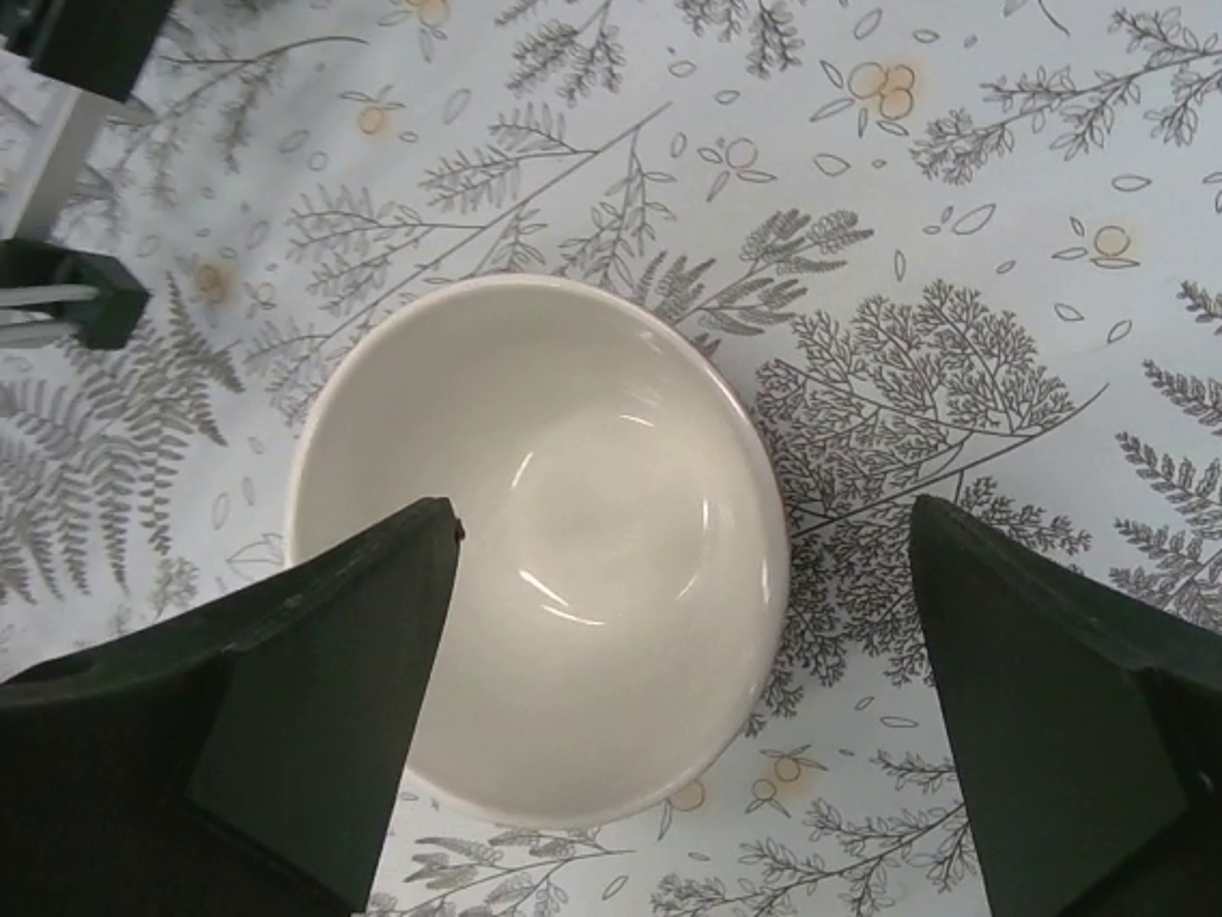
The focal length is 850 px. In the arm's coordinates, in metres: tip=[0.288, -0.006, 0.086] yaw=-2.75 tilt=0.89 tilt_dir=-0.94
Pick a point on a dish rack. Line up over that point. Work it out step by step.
Dish rack: pixel (82, 3)
Going straight down, the gripper lands at: (766, 478)
Offset right in the picture ≈ -0.141 m
Offset up in the picture ≈ 0.110 m
Picture right, in the arm's axes = (cos(yaw), sin(yaw)) = (cos(-2.75), sin(-2.75)) = (-0.924, -0.382)
Picture up, in the arm's axes = (-sin(yaw), cos(yaw)) = (0.382, -0.924)
Move = offset right × picture right + offset up × picture up = -0.141 × (-0.924, -0.382) + 0.110 × (0.382, -0.924) = (0.172, -0.048) m
Goal = tip + move = (0.288, -0.006) + (0.172, -0.048) = (0.460, -0.054) m
Length of the move = √(0.172² + (-0.048)²) = 0.179 m
Lined up before moving (within 0.02 m)? 0.179 ≥ 0.02, so no
